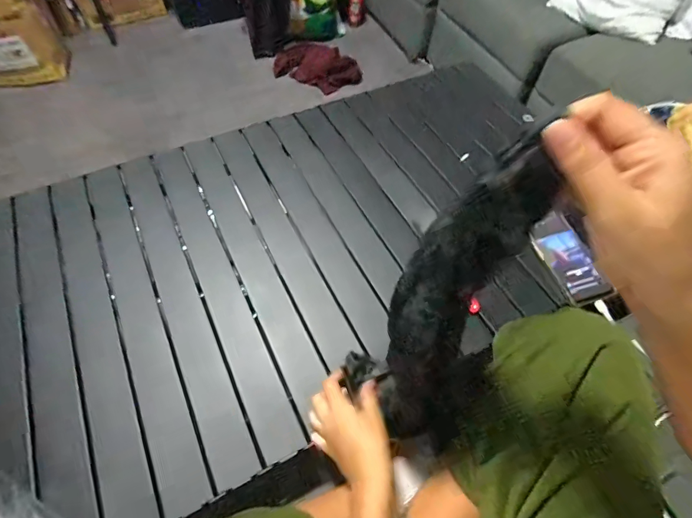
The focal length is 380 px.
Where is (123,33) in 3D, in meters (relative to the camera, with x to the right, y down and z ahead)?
(-1.032, -1.049, 1.780)

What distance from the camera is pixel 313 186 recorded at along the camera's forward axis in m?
0.703

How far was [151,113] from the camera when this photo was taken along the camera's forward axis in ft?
6.523

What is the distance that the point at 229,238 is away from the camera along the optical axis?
625 mm

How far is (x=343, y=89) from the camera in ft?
5.192

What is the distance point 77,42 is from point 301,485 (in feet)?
7.005

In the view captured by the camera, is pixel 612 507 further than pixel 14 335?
No

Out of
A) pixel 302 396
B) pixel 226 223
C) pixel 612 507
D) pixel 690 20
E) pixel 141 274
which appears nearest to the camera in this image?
pixel 612 507

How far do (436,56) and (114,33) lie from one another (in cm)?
147.0

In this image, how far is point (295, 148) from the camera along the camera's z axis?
0.757m

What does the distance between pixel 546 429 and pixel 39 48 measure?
2000 millimetres

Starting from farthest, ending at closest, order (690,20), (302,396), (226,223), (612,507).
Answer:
(690,20) > (226,223) > (302,396) > (612,507)

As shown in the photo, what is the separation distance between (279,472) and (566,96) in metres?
1.277

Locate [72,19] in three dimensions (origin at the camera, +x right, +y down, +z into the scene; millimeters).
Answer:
(-1278, -1121, 1791)

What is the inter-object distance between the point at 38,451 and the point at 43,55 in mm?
1646

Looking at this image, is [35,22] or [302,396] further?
[35,22]

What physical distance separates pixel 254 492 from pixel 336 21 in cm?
188.4

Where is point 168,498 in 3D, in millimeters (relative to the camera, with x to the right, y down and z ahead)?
(-201, 271, 433)

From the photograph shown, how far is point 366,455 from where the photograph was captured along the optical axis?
39.2 cm

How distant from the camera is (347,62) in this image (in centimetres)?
152.7

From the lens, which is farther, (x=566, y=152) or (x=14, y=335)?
(x=14, y=335)

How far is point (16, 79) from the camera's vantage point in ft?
5.092

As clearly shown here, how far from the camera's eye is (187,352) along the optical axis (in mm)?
524
